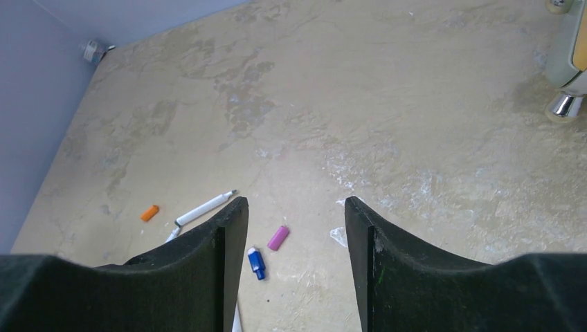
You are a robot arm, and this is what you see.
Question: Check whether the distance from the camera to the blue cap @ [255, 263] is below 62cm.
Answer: Yes.

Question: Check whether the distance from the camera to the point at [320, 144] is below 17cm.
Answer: No.

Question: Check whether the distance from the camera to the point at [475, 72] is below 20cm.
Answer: No.

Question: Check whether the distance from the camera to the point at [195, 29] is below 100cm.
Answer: Yes.

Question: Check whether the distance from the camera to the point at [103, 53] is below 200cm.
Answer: Yes.

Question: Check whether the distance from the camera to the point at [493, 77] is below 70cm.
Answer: Yes.

